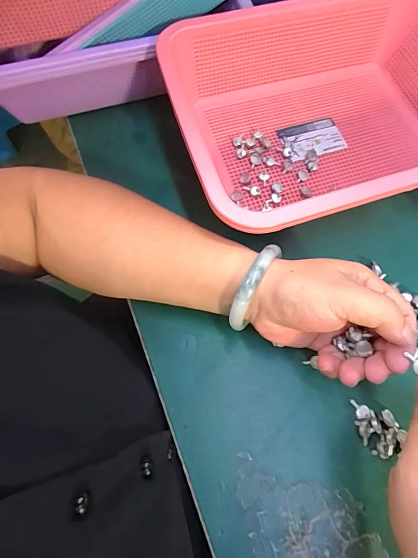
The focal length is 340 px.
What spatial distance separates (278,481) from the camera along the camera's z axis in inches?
10.24

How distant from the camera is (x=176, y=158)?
350 millimetres

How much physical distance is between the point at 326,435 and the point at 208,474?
0.297 feet

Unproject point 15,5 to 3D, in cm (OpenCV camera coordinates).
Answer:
(-15.8, -22.5, 25.2)

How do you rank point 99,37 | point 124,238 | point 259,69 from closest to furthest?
point 124,238 → point 99,37 → point 259,69

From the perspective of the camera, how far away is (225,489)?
0.259m

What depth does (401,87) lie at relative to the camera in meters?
0.363

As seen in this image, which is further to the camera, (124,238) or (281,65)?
(281,65)

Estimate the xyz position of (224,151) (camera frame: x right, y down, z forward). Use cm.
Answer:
(1.7, -13.7, 33.7)

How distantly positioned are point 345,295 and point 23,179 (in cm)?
25.0

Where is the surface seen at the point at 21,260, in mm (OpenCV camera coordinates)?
(-141, -18, 263)

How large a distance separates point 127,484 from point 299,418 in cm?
13.2

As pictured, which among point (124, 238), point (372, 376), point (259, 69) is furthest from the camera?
point (259, 69)

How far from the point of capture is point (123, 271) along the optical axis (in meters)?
0.255

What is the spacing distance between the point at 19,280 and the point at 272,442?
0.216 m

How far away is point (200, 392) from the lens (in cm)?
28.2

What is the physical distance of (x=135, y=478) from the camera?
211mm

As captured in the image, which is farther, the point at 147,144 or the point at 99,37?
the point at 147,144

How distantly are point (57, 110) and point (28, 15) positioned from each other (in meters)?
0.098

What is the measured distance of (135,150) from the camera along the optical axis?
362 millimetres

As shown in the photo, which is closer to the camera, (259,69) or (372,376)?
(372,376)

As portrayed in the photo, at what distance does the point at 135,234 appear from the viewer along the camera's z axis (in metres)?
0.251

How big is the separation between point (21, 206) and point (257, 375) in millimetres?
223
